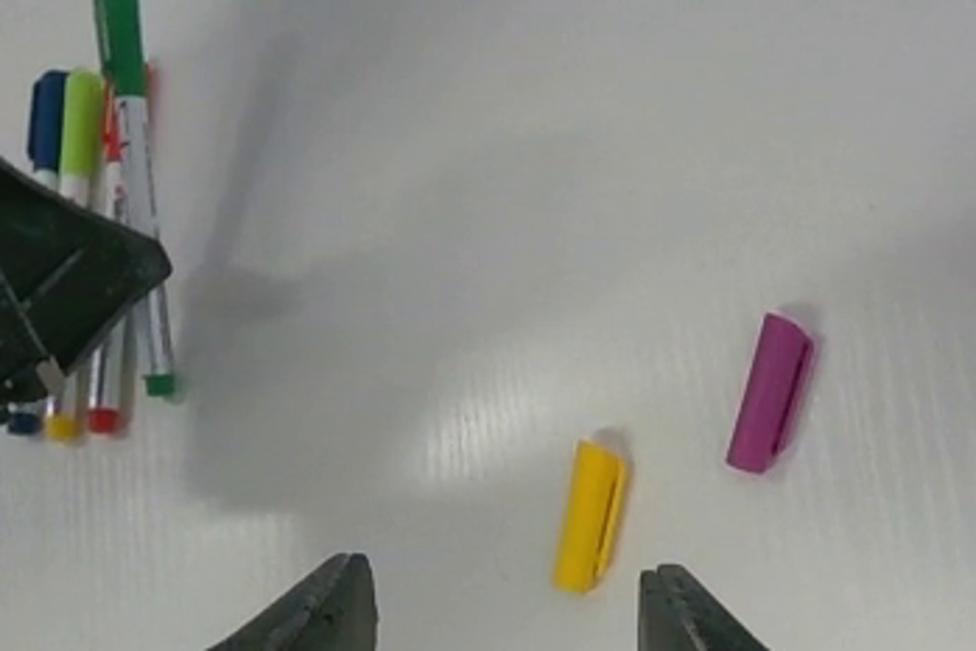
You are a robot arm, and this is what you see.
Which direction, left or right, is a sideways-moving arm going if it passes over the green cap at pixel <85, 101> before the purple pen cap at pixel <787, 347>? right
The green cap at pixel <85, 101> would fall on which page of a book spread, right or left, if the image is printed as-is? left
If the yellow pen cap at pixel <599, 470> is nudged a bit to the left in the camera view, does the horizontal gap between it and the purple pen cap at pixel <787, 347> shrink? no
